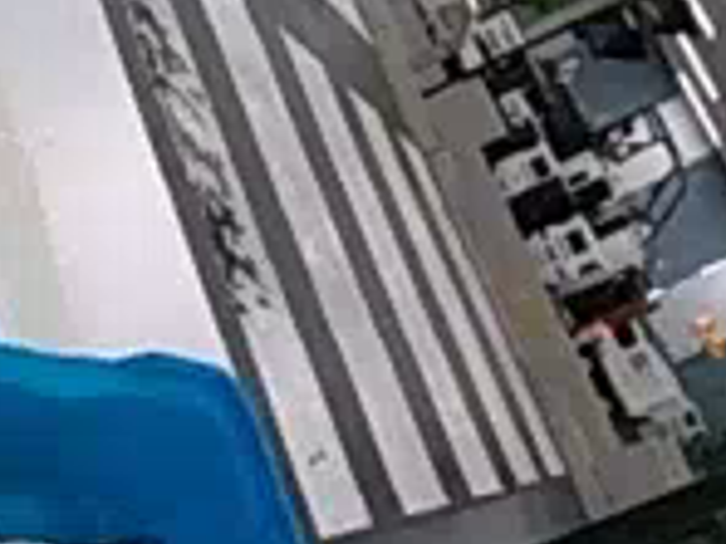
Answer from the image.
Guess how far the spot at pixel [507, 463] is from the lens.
514.1 cm
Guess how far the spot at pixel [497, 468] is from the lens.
487.6 cm
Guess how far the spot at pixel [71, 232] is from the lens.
54.0 cm
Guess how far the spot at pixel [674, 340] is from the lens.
842.5 cm
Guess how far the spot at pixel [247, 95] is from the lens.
378.3 cm
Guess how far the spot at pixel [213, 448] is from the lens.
43.4 cm
